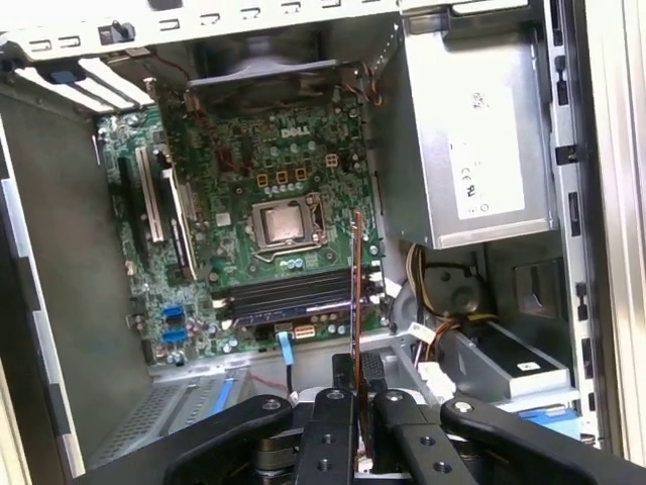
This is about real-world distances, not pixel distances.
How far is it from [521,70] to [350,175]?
0.577 ft

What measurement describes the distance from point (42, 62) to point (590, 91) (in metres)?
0.308

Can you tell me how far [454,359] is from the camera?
1.193 feet

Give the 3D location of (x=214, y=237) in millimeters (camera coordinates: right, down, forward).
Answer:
(-104, -8, 379)

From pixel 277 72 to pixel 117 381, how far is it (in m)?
0.281

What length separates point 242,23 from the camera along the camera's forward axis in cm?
21.4

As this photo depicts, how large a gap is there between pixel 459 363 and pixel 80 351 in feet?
1.007

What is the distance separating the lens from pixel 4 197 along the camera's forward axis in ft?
0.725

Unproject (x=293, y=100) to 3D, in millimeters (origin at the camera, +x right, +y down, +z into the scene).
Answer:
(-24, -113, 308)

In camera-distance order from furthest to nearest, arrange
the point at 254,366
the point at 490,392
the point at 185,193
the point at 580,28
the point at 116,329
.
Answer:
the point at 254,366 > the point at 116,329 > the point at 185,193 > the point at 490,392 > the point at 580,28

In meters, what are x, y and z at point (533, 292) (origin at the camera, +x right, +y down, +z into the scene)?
(0.136, 0.030, 0.256)

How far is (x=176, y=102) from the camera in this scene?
33.9 cm

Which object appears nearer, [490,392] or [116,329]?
[490,392]

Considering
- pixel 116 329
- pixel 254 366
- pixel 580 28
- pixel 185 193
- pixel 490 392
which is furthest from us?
pixel 254 366

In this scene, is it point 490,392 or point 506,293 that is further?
point 506,293

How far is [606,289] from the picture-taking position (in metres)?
0.239

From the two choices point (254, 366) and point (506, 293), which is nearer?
point (506, 293)

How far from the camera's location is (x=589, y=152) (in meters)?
0.231

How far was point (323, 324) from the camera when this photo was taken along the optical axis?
15.49 inches

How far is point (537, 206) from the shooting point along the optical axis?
0.812 feet

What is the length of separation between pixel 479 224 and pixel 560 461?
7.17 inches

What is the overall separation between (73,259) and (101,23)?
0.581 ft

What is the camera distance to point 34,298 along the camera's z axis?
0.229 meters
